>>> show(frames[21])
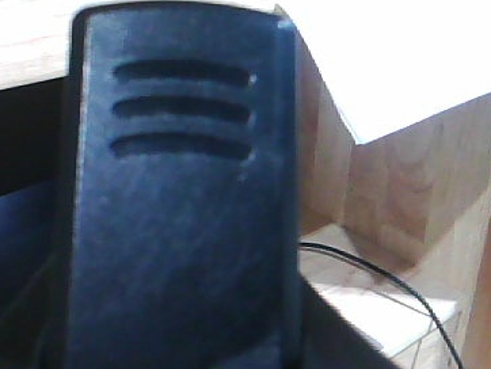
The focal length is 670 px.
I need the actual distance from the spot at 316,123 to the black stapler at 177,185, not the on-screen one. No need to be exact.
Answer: About 73 cm, straight-line.
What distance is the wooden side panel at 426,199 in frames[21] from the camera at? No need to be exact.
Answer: Depth: 72 cm.
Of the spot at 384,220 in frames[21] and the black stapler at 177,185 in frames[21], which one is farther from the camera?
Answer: The spot at 384,220 in frames[21], I'd say.
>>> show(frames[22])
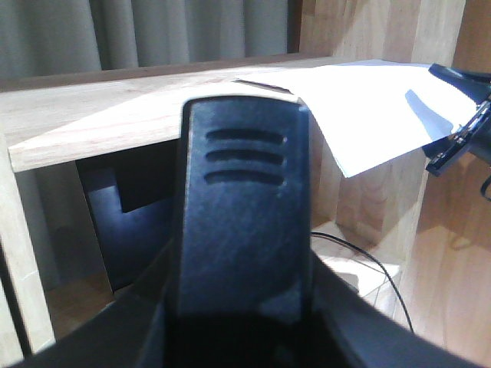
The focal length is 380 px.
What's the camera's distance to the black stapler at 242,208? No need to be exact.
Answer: Somewhere near 9 cm.
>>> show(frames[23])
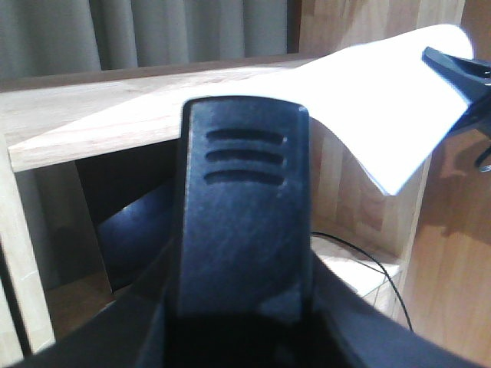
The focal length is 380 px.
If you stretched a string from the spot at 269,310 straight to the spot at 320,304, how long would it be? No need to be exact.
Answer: My estimate is 1 cm.
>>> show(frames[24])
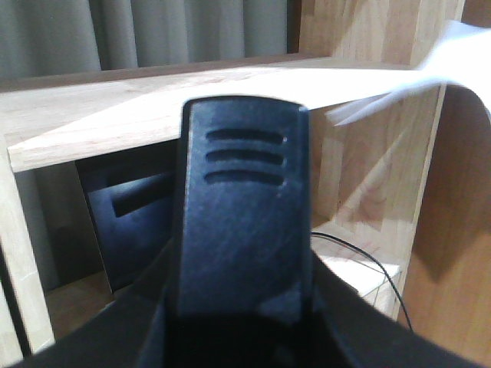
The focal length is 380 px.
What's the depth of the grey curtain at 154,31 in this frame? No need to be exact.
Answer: That's 64 cm.
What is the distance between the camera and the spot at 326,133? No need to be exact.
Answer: Roughly 76 cm from the viewpoint.
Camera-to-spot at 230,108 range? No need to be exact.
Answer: Around 9 cm.
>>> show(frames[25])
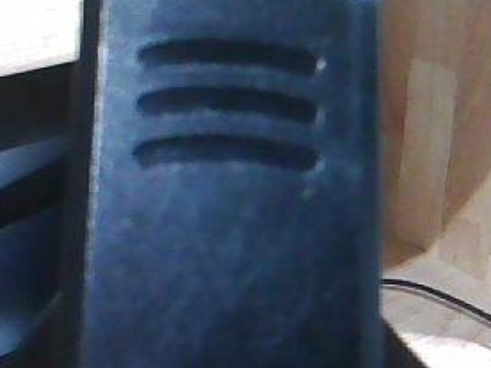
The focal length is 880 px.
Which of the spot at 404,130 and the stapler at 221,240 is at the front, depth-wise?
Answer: Looks like the stapler at 221,240.
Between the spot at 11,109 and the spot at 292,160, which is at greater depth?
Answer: The spot at 11,109 sits farther back.
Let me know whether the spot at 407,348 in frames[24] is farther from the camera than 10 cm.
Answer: no
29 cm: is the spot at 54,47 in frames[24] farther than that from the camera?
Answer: yes
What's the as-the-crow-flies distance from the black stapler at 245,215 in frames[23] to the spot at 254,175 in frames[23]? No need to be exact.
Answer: Around 1 cm.
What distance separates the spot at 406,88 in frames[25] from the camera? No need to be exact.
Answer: Looks like 79 cm.
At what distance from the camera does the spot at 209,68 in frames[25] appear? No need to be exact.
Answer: Close to 9 cm.
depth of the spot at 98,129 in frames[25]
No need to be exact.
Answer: 8 cm, roughly.
